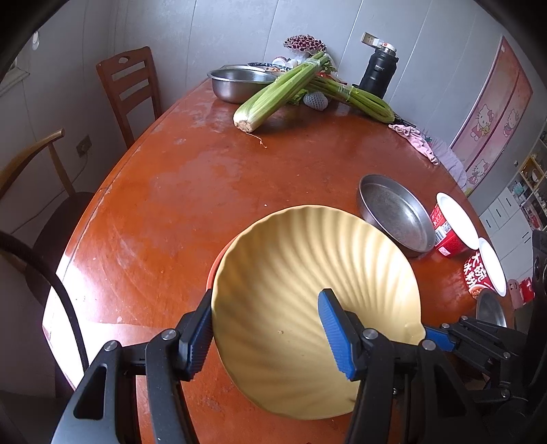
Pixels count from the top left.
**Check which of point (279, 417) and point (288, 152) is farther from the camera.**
point (288, 152)

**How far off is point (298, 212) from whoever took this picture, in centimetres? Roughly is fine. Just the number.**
15

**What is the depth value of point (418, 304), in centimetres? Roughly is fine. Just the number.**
12

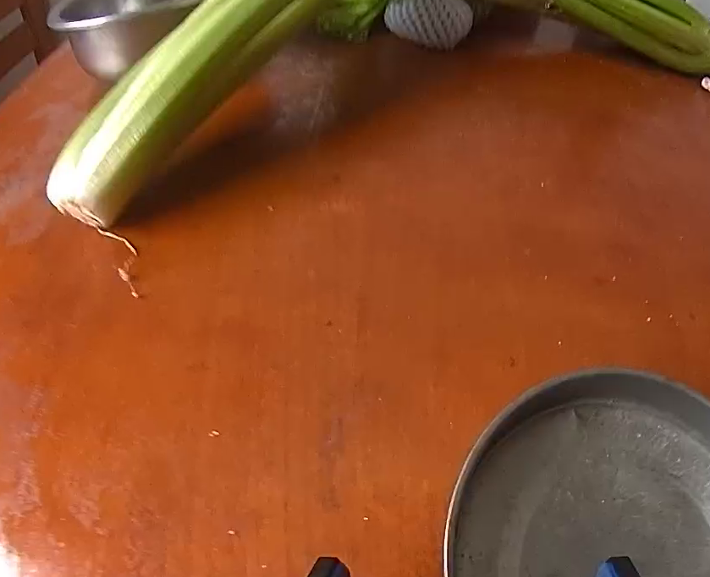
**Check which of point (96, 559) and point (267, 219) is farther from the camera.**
point (267, 219)

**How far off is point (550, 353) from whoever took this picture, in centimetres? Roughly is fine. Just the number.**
19

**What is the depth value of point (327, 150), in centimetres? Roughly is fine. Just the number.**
27

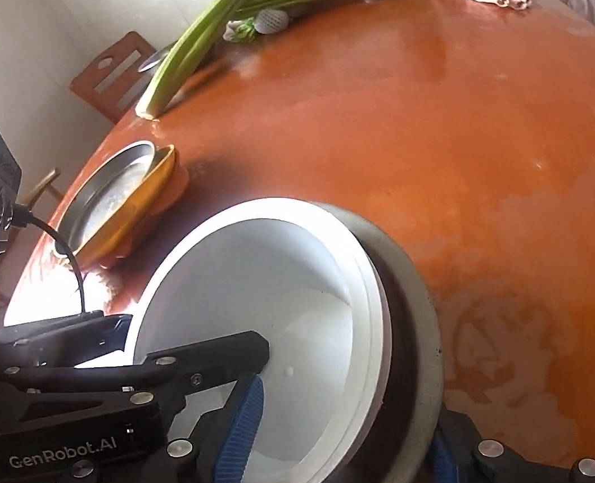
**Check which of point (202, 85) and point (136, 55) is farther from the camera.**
point (136, 55)

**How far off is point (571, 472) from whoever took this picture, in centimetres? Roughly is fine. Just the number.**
5

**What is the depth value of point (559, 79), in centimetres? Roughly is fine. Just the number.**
22

